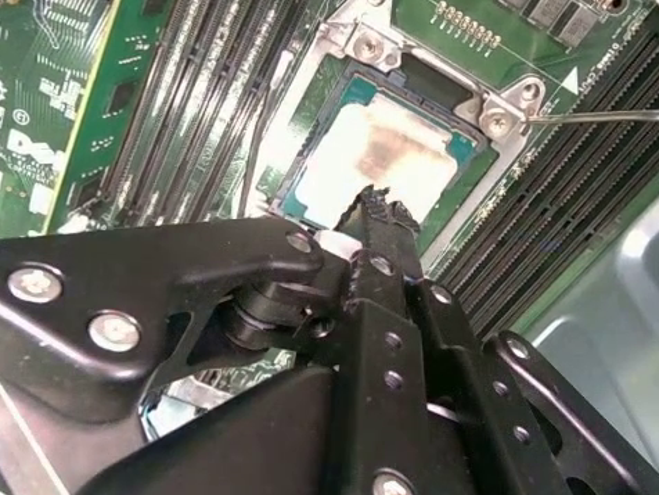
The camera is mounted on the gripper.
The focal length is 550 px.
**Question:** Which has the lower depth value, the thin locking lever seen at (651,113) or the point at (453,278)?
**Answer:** thin locking lever seen at (651,113)

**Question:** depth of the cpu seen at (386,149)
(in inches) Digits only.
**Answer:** 6.8

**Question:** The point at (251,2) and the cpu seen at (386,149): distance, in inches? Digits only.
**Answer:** 2.3

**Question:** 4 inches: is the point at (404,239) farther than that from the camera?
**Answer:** Yes

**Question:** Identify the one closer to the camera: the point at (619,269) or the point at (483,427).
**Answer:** point at (483,427)

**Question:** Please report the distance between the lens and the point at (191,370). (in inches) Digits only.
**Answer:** 4.0

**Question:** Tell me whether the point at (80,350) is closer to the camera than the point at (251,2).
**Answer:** Yes

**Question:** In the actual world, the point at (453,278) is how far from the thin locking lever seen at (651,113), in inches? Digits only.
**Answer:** 3.3

